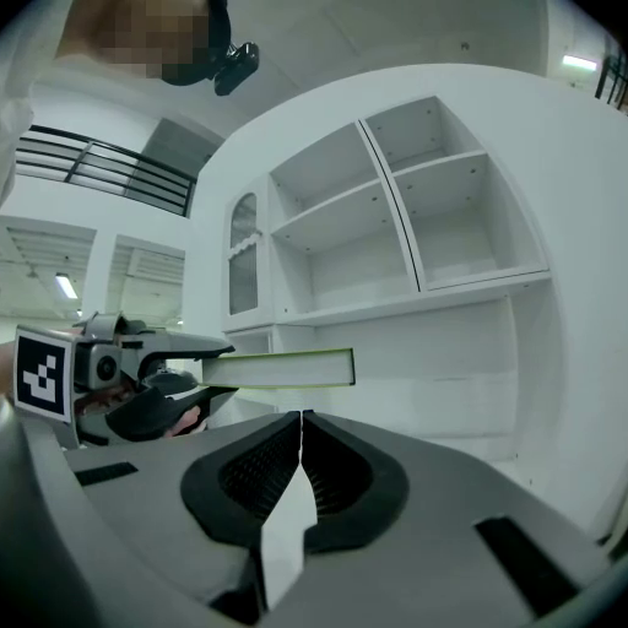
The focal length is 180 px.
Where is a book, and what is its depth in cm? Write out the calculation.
Pixel: (280, 368)
Edges: (277, 353), (279, 387)
Size in pixels = sqrt((279 - 277)^2 + (387 - 353)^2) = 34 px
Real size: about 2.9 cm
Distance from the camera = focal length * real size / size in pixels = 180 * 2.9 / 34 = 15.4 cm
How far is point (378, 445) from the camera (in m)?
0.069
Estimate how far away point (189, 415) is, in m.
0.124
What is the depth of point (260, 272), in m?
0.602
